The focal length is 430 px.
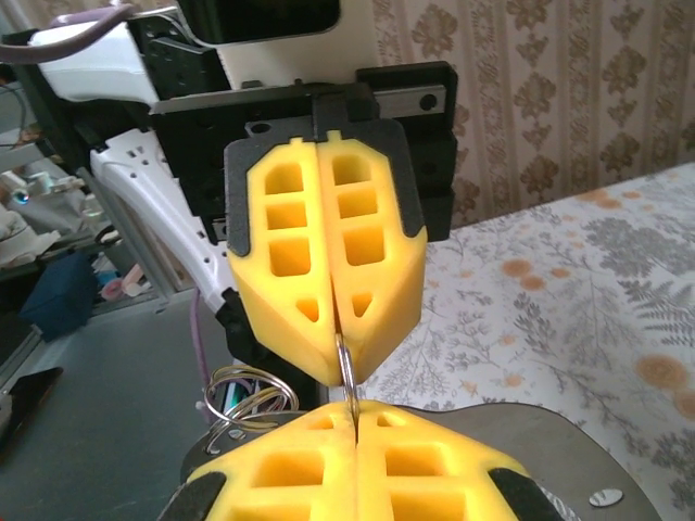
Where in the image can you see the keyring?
(344,370)

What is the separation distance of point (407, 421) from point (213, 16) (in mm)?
115

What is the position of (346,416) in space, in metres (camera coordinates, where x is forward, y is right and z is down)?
(0.081, -0.001, 0.030)

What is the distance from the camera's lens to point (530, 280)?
544 millimetres

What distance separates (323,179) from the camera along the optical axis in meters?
0.115

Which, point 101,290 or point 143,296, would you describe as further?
point 101,290

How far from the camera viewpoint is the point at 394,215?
0.358 feet

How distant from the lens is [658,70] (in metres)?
0.665

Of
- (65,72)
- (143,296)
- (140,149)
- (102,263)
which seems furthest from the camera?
(102,263)

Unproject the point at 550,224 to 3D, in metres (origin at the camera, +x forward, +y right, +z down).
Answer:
(0.637, 0.301, -0.054)

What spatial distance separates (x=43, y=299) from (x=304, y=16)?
0.817 meters

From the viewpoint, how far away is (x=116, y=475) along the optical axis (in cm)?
46.6

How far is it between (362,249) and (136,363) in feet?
2.098

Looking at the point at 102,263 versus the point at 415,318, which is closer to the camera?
the point at 415,318

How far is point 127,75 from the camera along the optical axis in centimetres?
29.2

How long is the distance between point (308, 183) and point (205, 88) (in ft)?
0.487

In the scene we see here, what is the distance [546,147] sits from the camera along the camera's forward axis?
719mm

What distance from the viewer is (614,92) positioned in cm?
67.9
